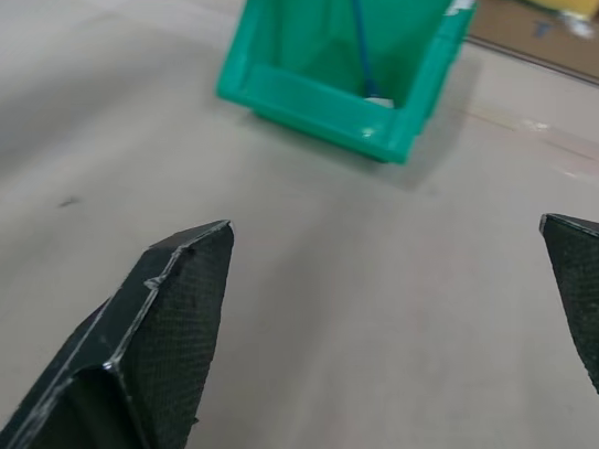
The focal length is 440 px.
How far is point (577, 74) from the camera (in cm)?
42.3
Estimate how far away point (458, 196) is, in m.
0.257
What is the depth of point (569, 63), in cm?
41.9
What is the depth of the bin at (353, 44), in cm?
24.4
